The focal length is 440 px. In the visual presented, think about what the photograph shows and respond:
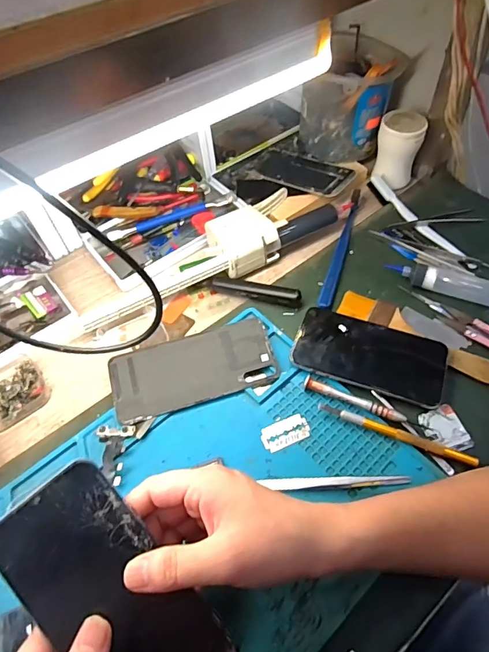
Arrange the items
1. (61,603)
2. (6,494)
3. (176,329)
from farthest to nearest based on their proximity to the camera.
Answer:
(176,329)
(6,494)
(61,603)

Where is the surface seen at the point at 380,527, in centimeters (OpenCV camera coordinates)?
(8.7, 12.7, 27.5)

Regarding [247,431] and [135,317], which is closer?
[247,431]

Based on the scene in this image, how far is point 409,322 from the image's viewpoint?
442 mm

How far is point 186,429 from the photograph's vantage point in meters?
0.397

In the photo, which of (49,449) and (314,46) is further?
(49,449)

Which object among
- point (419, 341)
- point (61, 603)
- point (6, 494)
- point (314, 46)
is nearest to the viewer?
point (61, 603)

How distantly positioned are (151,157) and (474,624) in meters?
0.689

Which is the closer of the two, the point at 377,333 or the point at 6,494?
the point at 6,494

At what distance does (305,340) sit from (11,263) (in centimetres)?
33.9

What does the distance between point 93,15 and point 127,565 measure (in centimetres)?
29.4

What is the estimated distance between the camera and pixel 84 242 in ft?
1.745

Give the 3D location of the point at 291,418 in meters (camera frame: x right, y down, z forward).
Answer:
(0.044, 0.083, 0.394)

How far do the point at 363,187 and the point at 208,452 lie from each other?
1.291ft

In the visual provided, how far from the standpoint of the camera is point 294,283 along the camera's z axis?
1.588 ft

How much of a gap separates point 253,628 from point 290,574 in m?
0.086

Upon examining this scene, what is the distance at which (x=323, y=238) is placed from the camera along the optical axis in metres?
0.524

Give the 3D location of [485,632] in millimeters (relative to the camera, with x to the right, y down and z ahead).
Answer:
(275, 348, 492)

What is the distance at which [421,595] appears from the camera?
0.309 meters

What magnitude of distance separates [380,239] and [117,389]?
339mm

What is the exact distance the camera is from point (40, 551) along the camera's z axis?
0.268 metres

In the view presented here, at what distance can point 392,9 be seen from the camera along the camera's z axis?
518mm

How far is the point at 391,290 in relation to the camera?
0.470 metres
